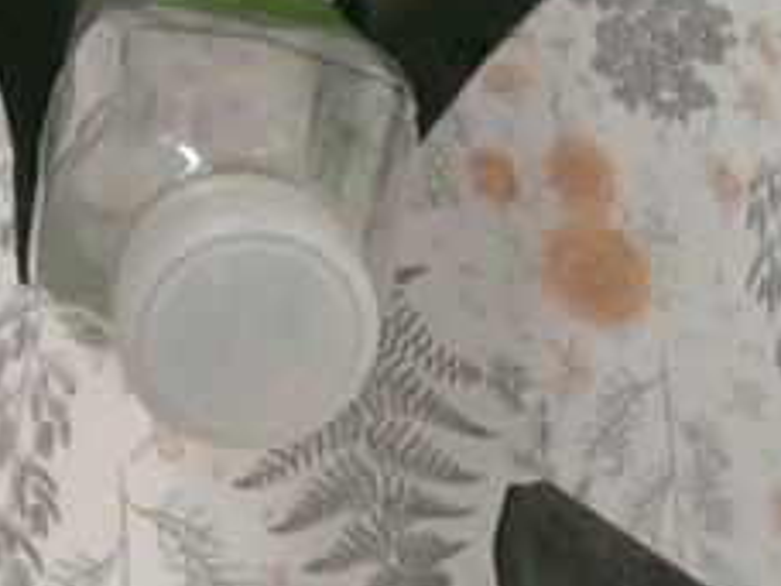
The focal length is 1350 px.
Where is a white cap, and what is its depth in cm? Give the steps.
Pixel: (248, 306)
Endpoints: (246, 176), (246, 447)
Apparent size = 447 - 176 = 271 px
True size ≈ 3.4 cm
Depth = focal length × true size / apparent size = 1350 × 3.4 / 271 = 16.9 cm
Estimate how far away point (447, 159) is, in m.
0.53
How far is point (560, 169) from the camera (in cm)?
54.3
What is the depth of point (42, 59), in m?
0.24
